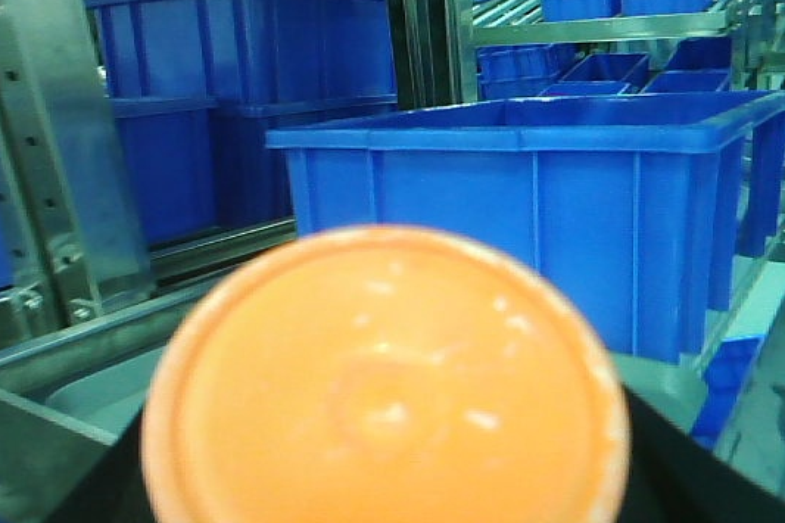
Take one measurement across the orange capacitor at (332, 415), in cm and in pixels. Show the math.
Actual size ~ 5.6 cm
Edges: (145, 415), (628, 415)
Size in the image = 628 - 145 = 483 px
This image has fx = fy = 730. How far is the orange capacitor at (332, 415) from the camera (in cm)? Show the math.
Distance from the camera = focal length * actual size / size in the image = 730 * 5.6 / 483 = 8.5 cm
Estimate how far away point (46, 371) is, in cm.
55.2
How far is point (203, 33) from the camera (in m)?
1.045
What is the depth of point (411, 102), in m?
1.111
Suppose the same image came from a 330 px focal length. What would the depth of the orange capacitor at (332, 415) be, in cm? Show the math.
Distance from the camera = focal length * actual size / size in the image = 330 * 5.6 / 483 = 3.8 cm
